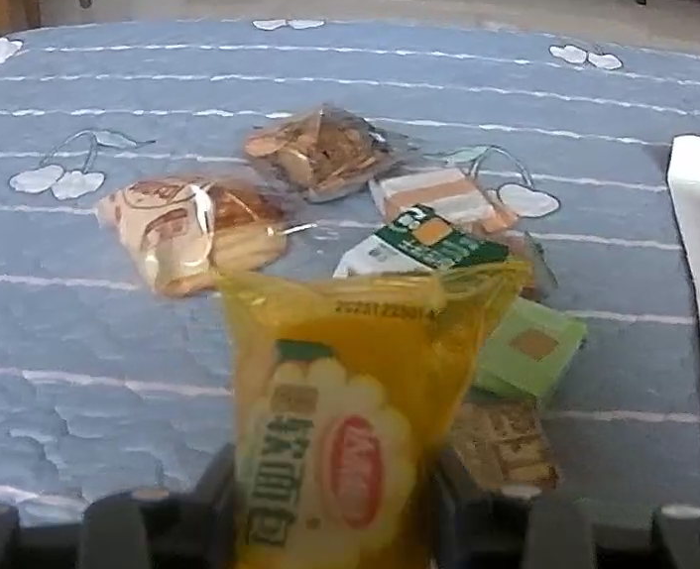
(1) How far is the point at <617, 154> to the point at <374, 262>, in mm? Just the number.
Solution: 247
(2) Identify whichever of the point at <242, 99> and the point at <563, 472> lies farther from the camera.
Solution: point at <242, 99>
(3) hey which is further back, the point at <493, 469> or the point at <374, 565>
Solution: point at <493, 469>
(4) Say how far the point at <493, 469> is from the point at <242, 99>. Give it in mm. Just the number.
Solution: 374
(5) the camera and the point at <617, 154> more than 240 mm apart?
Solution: Yes.
